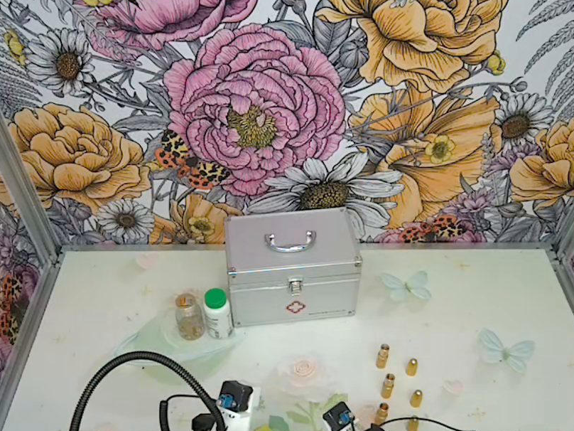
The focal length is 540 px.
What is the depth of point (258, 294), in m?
1.03
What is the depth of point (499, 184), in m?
1.16
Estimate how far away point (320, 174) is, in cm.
112.8
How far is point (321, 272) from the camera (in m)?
1.02
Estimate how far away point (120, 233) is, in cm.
125.9
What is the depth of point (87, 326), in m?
1.11
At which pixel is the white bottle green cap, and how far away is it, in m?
(217, 301), 1.017 m
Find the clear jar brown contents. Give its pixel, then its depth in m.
(190, 321), 1.055 m
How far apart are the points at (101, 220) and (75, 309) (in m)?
0.22
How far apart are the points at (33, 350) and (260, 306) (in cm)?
45.6
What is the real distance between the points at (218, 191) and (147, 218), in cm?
18.5
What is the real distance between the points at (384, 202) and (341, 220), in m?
0.16
